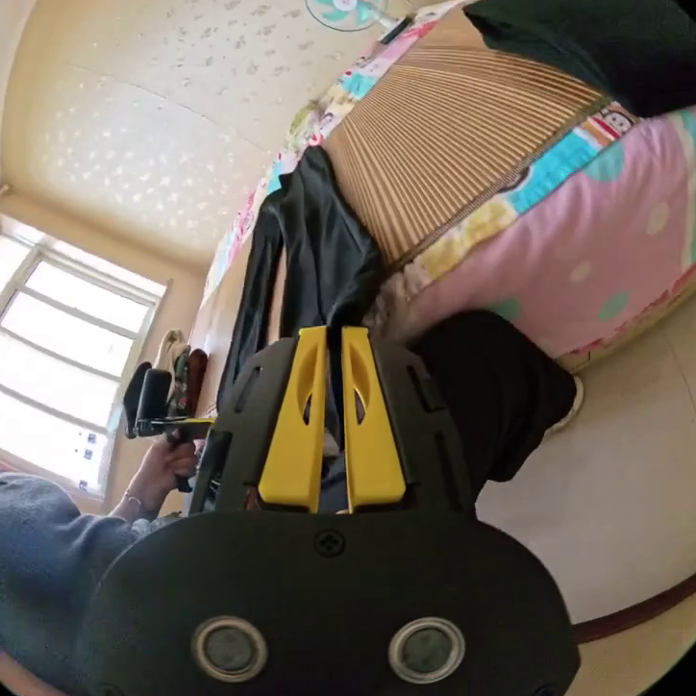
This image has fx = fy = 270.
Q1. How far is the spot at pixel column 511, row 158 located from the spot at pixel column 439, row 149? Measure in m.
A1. 0.137 m

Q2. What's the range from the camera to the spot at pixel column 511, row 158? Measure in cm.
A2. 21.6 cm

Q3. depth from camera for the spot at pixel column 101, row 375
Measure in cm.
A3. 149.1 cm

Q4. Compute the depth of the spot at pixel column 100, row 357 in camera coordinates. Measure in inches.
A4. 60.4 in

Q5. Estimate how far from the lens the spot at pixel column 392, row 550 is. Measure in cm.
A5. 4.5 cm

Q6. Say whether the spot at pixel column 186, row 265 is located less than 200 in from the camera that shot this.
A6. yes

